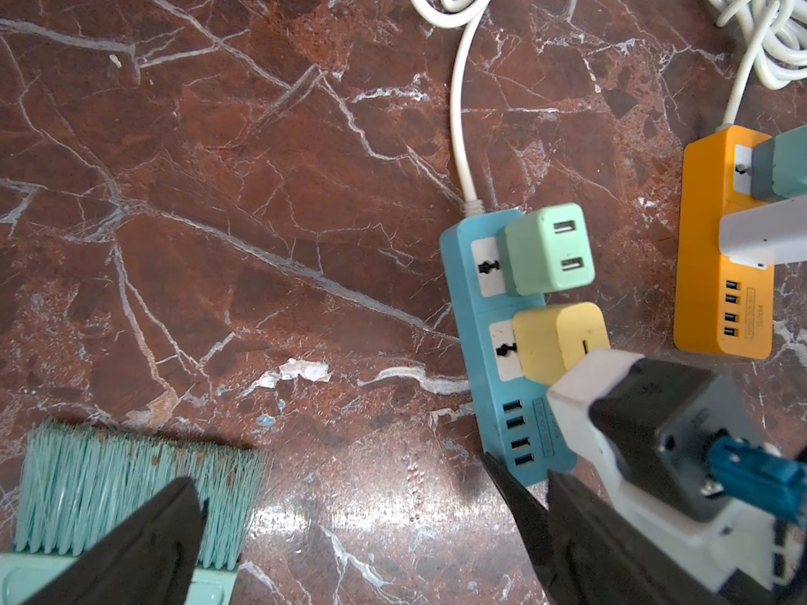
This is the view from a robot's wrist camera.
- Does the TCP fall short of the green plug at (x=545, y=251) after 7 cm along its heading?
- yes
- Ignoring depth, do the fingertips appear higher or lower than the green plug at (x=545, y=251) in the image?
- lower
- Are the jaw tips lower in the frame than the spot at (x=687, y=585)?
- no
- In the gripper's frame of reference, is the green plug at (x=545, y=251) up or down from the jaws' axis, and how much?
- 2.4 cm up
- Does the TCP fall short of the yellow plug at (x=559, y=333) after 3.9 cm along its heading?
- yes
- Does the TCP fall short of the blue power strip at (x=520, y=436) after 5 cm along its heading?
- yes
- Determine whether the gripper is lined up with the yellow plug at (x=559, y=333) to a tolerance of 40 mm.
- no
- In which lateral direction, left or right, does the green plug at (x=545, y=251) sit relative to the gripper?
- right
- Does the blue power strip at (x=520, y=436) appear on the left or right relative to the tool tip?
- right
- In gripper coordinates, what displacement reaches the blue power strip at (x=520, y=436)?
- 9.1 cm right; 8.2 cm down; 9.4 cm forward
